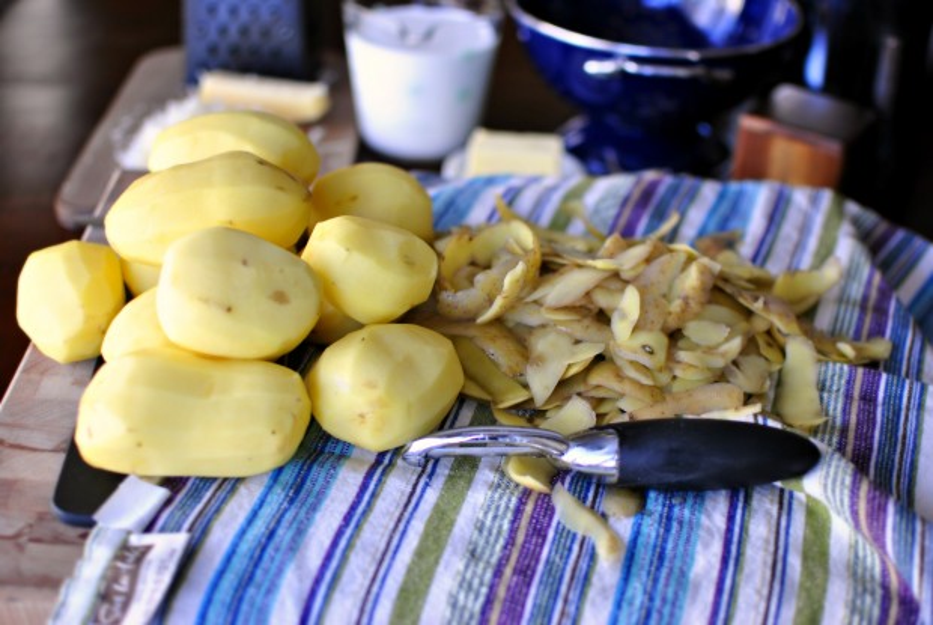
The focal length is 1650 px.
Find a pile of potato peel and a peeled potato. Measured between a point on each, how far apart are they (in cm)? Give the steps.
Pile of potato peel: pixel (632, 327), depth ≈ 77.5 cm
Peeled potato: pixel (190, 414), depth ≈ 69.6 cm
Gap across the image ≈ 19.8 cm
Depth gap = 77.5 − 69.6 = 7.9 cm
Distance = √(gap across the image² + depth gap²) = √(19.8² + 7.9²) = 21.3 cm
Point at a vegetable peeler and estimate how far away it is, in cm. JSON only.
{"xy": [643, 451], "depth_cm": 71.1}
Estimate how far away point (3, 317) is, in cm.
97.7
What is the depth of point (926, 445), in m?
0.77
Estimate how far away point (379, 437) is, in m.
0.73
